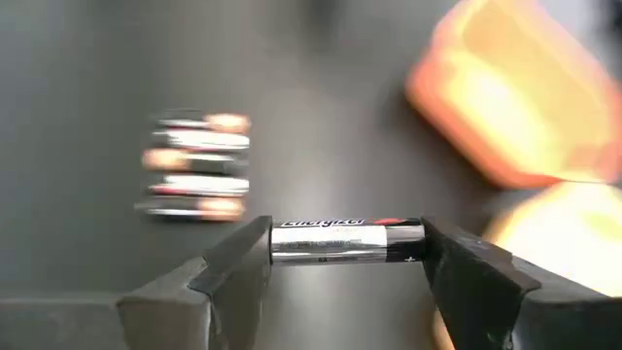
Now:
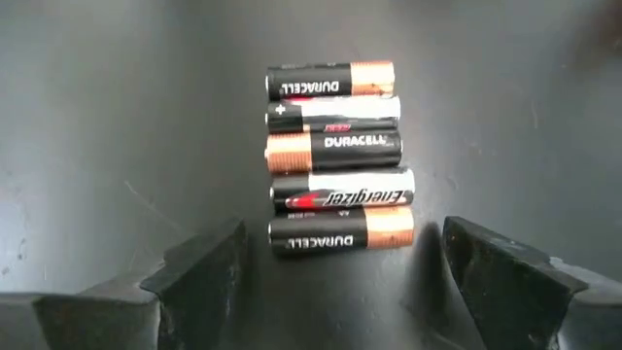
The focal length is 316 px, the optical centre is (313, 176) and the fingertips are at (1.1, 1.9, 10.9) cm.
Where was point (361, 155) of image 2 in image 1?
[212, 166]
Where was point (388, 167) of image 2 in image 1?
[228, 175]
